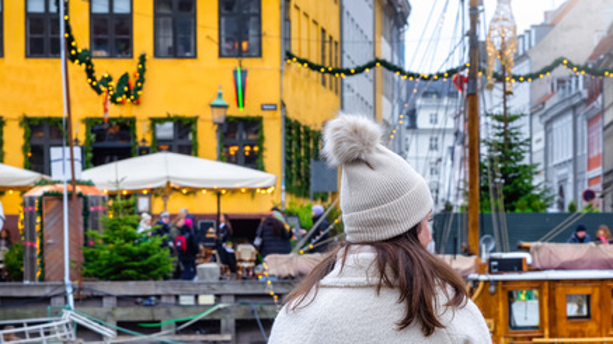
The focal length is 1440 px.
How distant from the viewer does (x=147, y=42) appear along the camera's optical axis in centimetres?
3574

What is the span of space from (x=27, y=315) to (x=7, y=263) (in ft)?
9.38

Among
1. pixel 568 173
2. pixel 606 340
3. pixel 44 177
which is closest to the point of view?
pixel 606 340

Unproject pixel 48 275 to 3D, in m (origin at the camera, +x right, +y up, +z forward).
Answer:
(-4.11, -1.66, 23.12)

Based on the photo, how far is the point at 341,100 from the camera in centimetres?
4897

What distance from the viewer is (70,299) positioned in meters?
21.2

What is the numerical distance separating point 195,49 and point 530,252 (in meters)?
15.9

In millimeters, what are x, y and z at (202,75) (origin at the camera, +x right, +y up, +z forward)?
(-2557, 2388, 35715)

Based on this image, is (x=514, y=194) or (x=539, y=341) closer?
(x=539, y=341)

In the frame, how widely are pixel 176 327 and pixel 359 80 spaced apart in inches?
1378

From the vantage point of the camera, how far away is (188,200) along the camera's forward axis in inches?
1371

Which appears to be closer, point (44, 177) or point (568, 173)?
point (44, 177)

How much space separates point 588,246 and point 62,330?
26.0 ft

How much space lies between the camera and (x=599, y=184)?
199 ft

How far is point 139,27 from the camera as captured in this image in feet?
117

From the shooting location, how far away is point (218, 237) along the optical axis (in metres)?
26.7

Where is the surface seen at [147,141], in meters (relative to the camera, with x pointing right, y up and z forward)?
(-3.82, 0.74, 35.00)

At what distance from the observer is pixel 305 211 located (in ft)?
106

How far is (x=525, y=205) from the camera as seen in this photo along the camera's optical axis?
116 ft

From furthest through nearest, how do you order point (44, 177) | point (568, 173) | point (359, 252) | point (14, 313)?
point (568, 173) > point (44, 177) > point (14, 313) > point (359, 252)

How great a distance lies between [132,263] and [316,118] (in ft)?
63.9

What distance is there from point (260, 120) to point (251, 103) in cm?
48

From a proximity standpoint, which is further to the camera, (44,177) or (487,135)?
(487,135)
